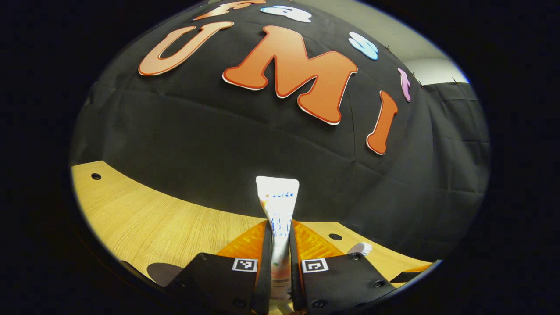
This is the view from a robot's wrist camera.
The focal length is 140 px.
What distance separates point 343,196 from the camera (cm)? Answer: Approx. 49.4 cm.
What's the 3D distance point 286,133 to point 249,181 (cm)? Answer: Approx. 18.5 cm.
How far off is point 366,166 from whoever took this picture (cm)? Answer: Approx. 48.9 cm.
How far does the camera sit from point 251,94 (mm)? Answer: Approx. 326 mm.
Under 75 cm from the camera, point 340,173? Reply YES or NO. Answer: YES.
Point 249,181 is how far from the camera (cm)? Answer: Approx. 38.7 cm.
